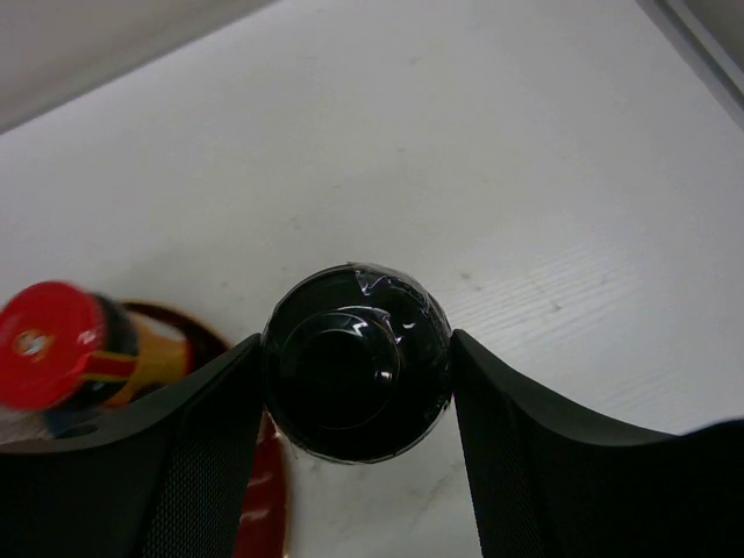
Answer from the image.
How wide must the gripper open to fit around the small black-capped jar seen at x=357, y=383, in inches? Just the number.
2.0
